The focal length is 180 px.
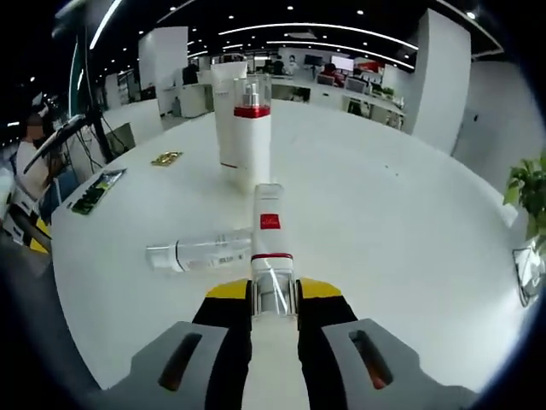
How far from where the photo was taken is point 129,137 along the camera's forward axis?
1390 mm

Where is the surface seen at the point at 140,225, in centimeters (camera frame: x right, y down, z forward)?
(-20.0, 3.6, 21.4)

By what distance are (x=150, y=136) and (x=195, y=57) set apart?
4128 millimetres

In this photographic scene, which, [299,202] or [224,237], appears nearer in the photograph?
[224,237]

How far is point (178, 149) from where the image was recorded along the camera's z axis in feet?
1.319

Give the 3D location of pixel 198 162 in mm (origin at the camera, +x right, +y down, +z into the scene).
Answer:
(-159, -81, 349)

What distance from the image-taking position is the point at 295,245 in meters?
0.211

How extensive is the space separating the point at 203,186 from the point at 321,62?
5357mm

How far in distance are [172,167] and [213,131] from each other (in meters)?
0.215

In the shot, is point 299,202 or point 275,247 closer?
point 275,247

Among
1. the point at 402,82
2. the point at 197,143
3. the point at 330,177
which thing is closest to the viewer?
the point at 330,177

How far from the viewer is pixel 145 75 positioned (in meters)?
2.691

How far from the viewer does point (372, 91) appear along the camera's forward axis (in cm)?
335.2

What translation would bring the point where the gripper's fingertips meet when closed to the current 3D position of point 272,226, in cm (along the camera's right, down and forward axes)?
(-1.3, -3.6, 0.9)

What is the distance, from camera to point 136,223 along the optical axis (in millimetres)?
216

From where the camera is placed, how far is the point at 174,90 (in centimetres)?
316.8

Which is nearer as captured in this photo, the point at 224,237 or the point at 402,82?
the point at 224,237

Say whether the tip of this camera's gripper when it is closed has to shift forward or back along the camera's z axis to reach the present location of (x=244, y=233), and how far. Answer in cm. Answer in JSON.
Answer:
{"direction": "forward", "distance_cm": 6.1}

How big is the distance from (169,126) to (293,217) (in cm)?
351.9

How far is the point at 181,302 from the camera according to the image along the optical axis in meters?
0.145

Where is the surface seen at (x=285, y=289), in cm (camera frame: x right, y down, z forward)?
(0.7, 5.3, 10.1)

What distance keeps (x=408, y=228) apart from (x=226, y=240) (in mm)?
272

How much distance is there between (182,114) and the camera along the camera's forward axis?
313.7cm

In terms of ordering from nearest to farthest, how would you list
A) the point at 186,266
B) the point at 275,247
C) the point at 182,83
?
the point at 275,247, the point at 186,266, the point at 182,83

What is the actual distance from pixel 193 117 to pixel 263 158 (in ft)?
12.190

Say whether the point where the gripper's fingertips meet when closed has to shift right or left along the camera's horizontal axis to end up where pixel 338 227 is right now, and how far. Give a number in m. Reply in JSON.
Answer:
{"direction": "right", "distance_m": 0.076}

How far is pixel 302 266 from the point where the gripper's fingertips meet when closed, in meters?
0.067
